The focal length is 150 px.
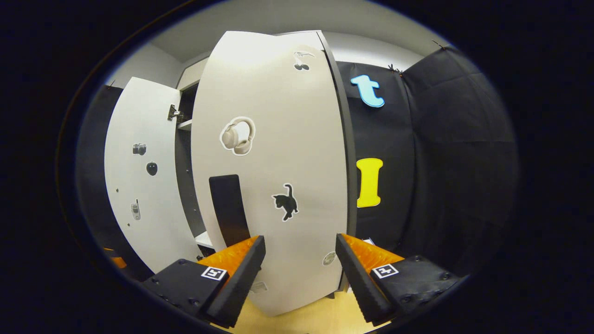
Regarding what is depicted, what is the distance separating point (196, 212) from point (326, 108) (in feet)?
1.804

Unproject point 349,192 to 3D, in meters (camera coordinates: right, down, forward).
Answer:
(0.102, 0.049, 0.276)

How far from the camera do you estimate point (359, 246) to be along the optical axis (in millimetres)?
105

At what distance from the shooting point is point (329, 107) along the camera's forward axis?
25.9cm

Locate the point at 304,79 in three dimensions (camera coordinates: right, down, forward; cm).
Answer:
(1.3, -20.7, 24.2)

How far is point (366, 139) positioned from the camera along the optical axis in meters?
0.685

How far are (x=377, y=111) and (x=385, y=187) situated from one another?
18.95 inches

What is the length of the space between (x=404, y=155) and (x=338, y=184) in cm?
69.3

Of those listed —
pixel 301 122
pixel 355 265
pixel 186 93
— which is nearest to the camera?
pixel 355 265

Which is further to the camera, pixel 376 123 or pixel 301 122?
pixel 376 123

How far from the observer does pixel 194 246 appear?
35.1cm

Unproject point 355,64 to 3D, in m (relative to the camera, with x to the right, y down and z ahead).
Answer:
(0.393, -0.819, 0.693)

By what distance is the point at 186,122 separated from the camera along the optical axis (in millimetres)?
366

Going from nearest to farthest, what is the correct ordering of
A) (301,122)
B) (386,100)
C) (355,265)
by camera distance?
(355,265)
(301,122)
(386,100)

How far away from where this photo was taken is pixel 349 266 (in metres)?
0.087

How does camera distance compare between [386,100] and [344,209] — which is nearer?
[344,209]

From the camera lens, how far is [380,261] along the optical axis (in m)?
0.073

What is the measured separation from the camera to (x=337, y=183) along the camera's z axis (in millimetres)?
271

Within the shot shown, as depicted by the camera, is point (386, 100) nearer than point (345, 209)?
No

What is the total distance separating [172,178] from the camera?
333 millimetres

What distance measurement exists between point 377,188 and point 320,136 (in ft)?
2.000

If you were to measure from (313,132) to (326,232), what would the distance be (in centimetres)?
22.2

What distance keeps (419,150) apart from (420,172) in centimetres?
15.1
